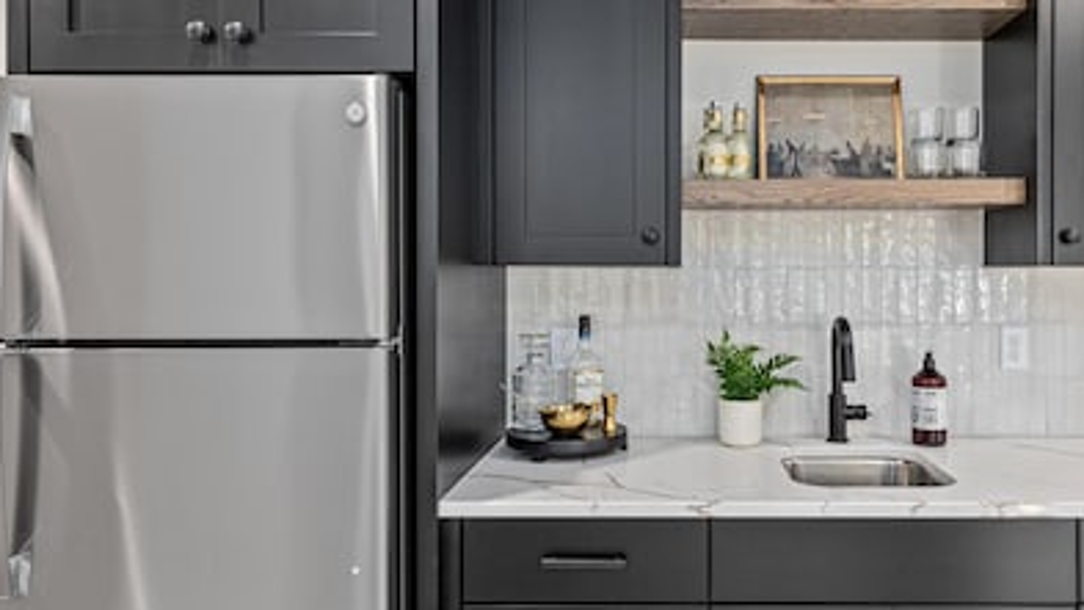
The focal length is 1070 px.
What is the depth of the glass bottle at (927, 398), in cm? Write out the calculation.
Edges: (929, 351), (929, 446)
True size ~ 23.8 cm
Size in the image = 446 - 351 = 95 px
Distance from the camera = focal length * true size / size in the image = 1070 * 23.8 / 95 = 268.1 cm
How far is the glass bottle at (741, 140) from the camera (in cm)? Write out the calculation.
Edges: (740, 103), (741, 178)
True size ~ 18.8 cm
Size in the image = sqrt((741 - 740)**2 + (178 - 103)**2) = 75 px
Distance from the camera = focal length * true size / size in the image = 1070 * 18.8 / 75 = 268.2 cm
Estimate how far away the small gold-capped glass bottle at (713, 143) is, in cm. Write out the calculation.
Edges: (713, 100), (713, 177)
True size ~ 19.3 cm
Size in the image = 177 - 100 = 77 px
Distance from the camera = focal length * true size / size in the image = 1070 * 19.3 / 77 = 268.2 cm
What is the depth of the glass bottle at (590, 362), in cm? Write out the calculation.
Edges: (586, 313), (589, 424)
True size ~ 27.2 cm
Size in the image = sqrt((589 - 586)**2 + (424 - 313)**2) = 111 px
Distance from the camera = focal length * true size / size in the image = 1070 * 27.2 / 111 = 262.2 cm
